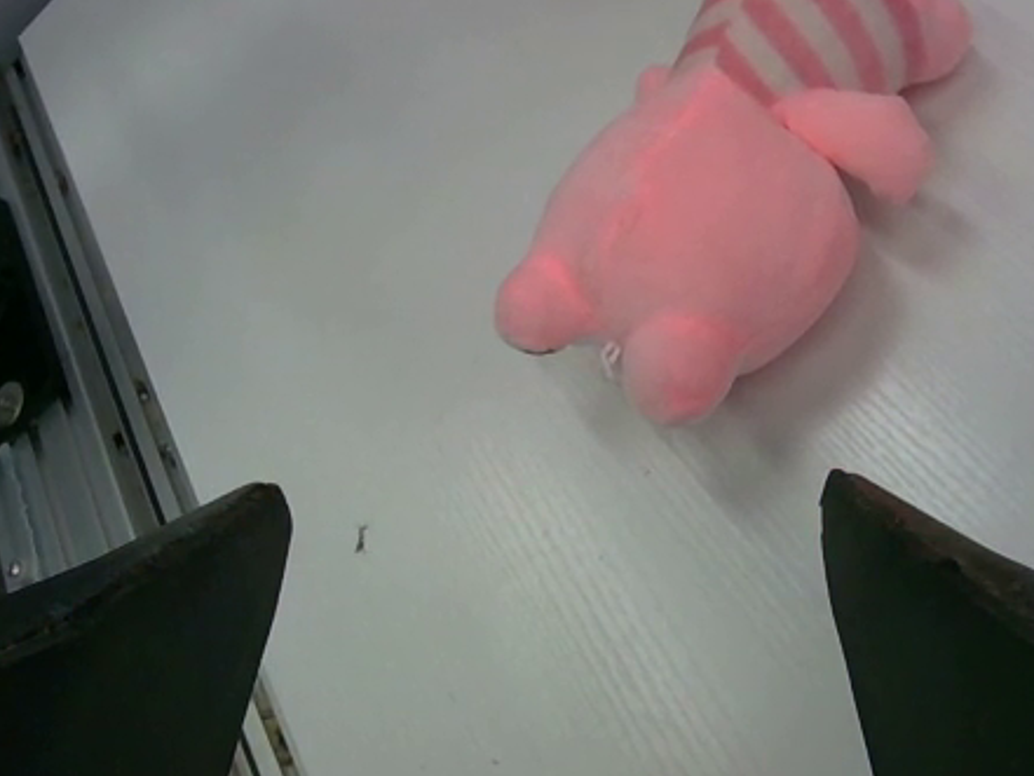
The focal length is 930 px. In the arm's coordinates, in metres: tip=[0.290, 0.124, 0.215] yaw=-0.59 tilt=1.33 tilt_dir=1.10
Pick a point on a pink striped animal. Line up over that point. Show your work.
Pink striped animal: pixel (697, 242)
Where the gripper would land: (811, 654)
Offset right in the image ≈ -0.008 m
Offset up in the image ≈ 0.120 m
Image right, in the arm's axes = (cos(yaw), sin(yaw)) = (cos(-0.59), sin(-0.59)) = (0.831, -0.556)
Image up, in the arm's axes = (-sin(yaw), cos(yaw)) = (0.556, 0.831)
Move = offset right * image right + offset up * image up = -0.008 * (0.831, -0.556) + 0.120 * (0.556, 0.831) = (0.060, 0.104) m
New position = tip + move = (0.290, 0.124) + (0.060, 0.104) = (0.350, 0.228) m
Length of the move = sqrt(0.060^2 + 0.104^2) = 0.120 m
Lined up to begin with (within 0.02 m)? 0.120 >= 0.02, so no
